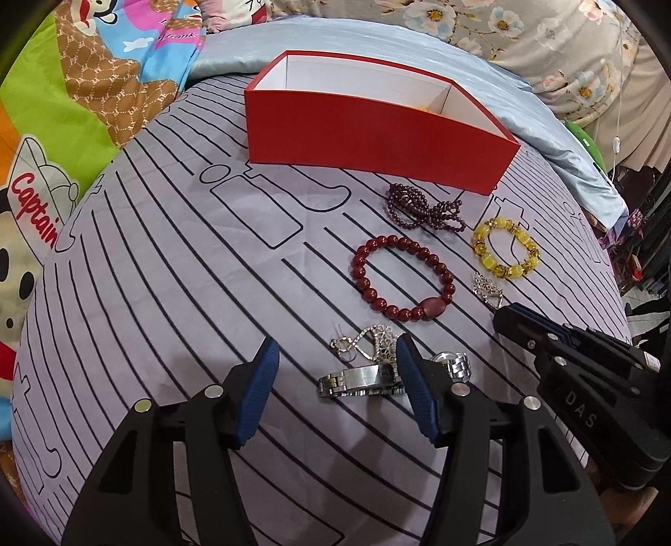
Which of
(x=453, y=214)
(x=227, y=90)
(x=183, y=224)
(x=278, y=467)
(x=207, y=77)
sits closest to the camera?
(x=278, y=467)

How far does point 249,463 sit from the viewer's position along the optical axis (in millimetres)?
93

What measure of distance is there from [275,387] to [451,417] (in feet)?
0.273

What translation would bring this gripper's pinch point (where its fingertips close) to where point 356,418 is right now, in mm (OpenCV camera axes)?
(10, 36, -18)

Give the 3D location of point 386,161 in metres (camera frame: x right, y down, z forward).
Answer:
(0.041, -0.090, 0.192)

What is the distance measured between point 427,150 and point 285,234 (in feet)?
0.422

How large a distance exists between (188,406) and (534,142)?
0.609 metres

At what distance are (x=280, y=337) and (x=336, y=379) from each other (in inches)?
1.43

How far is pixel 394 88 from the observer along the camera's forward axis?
0.276m

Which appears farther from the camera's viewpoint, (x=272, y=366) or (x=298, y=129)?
(x=298, y=129)

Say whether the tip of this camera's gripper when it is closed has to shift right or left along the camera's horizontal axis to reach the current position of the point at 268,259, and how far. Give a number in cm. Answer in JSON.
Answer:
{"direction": "left", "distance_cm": 4.0}

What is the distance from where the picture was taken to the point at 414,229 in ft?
0.587

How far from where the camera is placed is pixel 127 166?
17.8cm

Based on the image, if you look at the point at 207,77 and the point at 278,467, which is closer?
the point at 278,467

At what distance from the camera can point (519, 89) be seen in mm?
694

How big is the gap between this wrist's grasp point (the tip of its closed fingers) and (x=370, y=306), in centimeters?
2.9

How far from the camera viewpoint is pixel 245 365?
0.298ft

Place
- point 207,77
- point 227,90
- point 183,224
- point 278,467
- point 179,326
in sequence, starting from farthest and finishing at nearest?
1. point 207,77
2. point 227,90
3. point 183,224
4. point 179,326
5. point 278,467

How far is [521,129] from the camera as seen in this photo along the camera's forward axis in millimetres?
339

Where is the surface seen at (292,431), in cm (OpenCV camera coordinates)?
(-2.1, 7.5, 10.5)

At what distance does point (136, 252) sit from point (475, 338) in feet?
0.760

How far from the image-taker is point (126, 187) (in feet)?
0.538

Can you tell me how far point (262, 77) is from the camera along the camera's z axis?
16.9 centimetres

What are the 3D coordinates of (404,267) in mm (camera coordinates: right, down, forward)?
(44, -4, 161)

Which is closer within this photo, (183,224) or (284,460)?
(284,460)

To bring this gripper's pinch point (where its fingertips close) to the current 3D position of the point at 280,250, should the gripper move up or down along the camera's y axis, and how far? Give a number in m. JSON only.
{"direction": "up", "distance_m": 0.048}

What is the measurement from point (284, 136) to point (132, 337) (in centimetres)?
17.2
